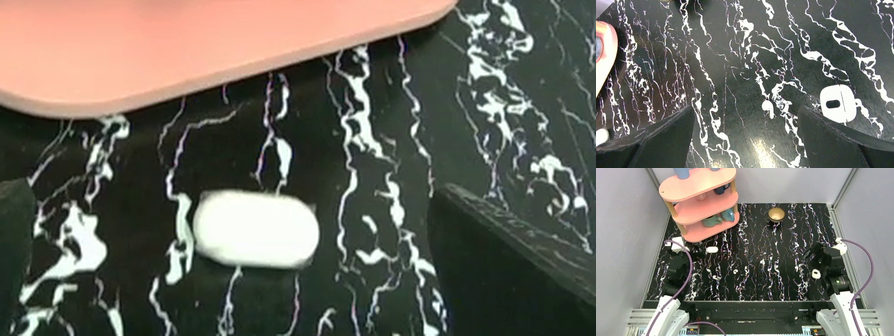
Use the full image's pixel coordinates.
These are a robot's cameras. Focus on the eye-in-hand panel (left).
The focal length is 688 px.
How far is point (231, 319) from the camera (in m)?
0.351
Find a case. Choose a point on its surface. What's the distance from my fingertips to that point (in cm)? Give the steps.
Where the fingertips would meet: pixel (229, 198), depth: about 14.9 cm
Case: pixel (259, 231), depth: about 36.3 cm
Forward = object depth - fingertip depth = 36.3 - 14.9 = 21.4 cm
Right of the fingertips: about 1.3 cm
Down from the fingertips: about 4.6 cm
Total distance = sqrt(forward^2 + right^2 + down^2) = sqrt(21.4^2 + 1.3^2 + 4.6^2) = 21.9 cm
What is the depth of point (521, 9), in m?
0.537
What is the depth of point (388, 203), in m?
0.409
